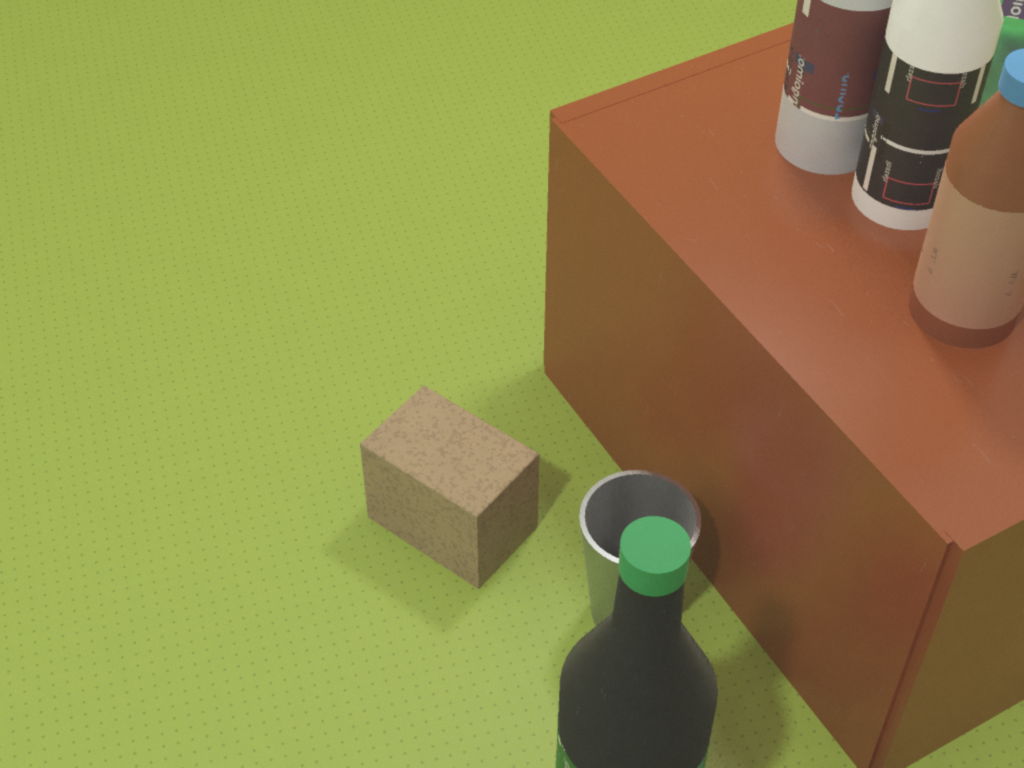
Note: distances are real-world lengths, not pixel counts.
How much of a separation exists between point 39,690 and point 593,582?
0.347 meters

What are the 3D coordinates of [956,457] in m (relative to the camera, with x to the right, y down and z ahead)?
(0.223, 0.037, 0.780)

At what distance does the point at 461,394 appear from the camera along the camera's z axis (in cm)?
111.9

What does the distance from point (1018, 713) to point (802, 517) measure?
211 mm

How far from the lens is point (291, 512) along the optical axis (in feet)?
3.437

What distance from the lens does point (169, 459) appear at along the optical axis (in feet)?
3.537

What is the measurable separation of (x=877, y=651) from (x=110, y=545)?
50.1 centimetres

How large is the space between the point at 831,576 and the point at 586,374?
265mm

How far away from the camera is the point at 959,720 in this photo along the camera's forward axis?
0.914 meters

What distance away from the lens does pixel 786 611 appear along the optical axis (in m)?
0.927

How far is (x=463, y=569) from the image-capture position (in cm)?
100.2

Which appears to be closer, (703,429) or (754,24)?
(703,429)

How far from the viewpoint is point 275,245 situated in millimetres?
1223

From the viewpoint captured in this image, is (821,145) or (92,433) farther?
(92,433)

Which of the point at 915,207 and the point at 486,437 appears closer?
the point at 915,207

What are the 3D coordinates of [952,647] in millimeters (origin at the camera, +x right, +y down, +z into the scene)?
(234, 140, 823)

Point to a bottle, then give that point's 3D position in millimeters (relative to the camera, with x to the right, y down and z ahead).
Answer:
(639, 667), at (57, 128, 700)

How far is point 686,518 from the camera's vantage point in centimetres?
94.0
